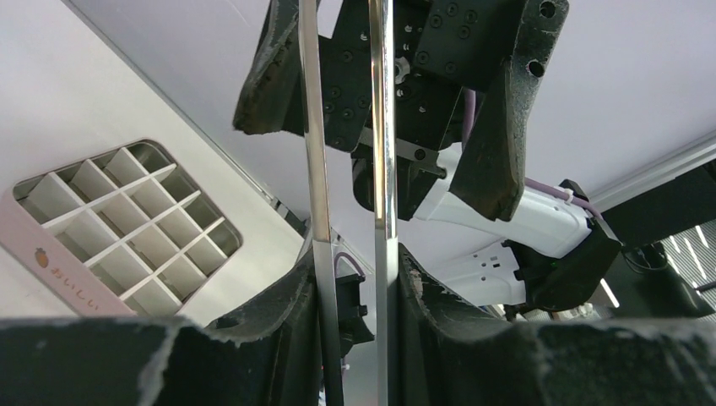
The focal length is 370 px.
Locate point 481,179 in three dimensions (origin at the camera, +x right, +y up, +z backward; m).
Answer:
(0.047, 0.010, -0.145)

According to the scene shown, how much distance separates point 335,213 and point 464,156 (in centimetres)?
62.4

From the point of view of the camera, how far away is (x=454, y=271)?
1.527 feet

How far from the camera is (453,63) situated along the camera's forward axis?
183 millimetres

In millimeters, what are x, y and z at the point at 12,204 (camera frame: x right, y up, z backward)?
(-294, 0, -302)

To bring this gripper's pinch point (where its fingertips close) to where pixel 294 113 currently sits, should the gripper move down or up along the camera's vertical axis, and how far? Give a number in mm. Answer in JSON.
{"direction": "up", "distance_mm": 61}

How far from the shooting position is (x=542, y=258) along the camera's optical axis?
1.327 feet

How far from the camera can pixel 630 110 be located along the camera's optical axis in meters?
0.61

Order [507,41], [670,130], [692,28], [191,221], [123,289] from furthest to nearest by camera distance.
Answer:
[670,130], [692,28], [191,221], [123,289], [507,41]

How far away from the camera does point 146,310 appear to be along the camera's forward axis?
1.144 feet

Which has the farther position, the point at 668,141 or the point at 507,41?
the point at 668,141

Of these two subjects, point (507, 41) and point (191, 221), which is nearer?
point (507, 41)

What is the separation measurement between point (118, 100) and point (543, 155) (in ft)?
2.28

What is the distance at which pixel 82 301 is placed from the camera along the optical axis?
334 mm

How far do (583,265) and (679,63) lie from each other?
42.9 centimetres

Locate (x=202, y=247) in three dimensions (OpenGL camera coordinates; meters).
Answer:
(-0.193, -0.052, -0.435)

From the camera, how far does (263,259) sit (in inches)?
22.94

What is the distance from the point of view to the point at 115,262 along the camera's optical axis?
34.7 centimetres

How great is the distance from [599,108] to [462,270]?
0.40 metres

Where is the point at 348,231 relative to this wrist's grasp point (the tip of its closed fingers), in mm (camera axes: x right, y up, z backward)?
(-32, -41, -653)

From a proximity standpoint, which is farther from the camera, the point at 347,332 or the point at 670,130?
the point at 670,130

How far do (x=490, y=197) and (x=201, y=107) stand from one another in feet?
2.22

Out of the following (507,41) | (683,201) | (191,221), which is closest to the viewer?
(507,41)

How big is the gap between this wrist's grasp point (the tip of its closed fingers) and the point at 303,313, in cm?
6.8

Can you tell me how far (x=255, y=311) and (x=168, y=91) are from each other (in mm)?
718

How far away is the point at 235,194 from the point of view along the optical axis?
0.61 metres

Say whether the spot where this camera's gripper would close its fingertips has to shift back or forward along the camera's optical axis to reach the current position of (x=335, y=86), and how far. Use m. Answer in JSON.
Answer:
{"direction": "forward", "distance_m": 0.033}
